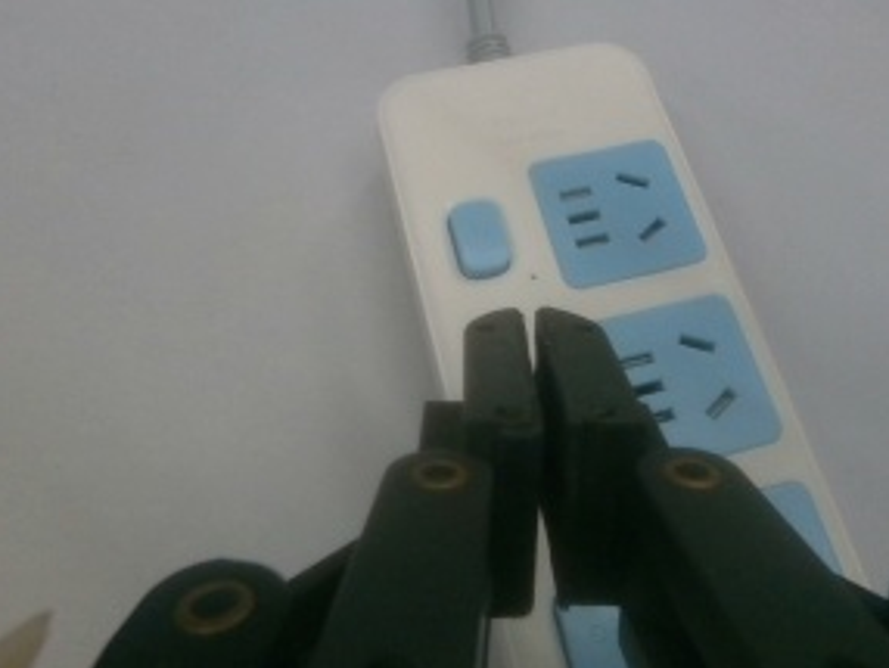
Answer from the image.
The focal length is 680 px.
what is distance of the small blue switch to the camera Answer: approx. 5.9 in
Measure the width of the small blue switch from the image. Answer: approx. 0.4 in
